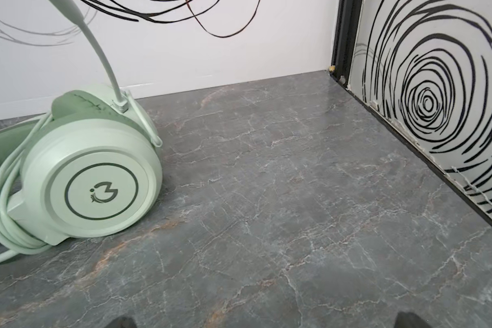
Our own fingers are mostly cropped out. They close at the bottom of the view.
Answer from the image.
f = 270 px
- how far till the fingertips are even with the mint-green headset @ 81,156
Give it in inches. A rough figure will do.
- Roughly 5 inches.
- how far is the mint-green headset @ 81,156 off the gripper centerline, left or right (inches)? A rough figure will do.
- I'd say 5 inches to the left.
